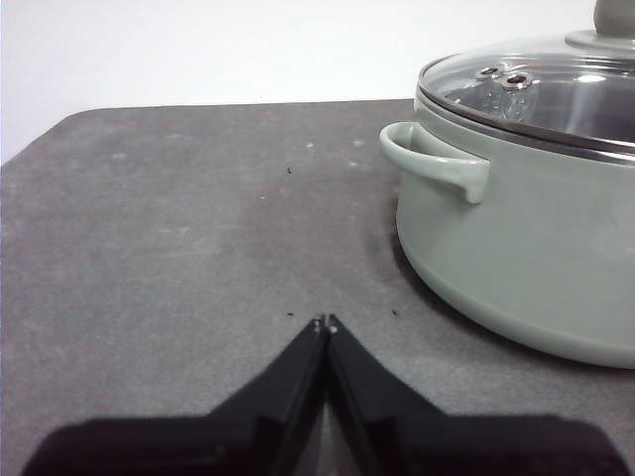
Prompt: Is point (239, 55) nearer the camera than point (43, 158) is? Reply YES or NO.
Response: NO

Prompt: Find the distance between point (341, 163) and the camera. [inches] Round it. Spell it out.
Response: twenty-one inches

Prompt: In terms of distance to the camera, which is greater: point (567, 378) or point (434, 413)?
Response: point (567, 378)

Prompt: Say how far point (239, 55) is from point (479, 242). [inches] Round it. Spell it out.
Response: twenty-three inches

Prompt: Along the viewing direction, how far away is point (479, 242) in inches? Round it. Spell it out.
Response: ten inches

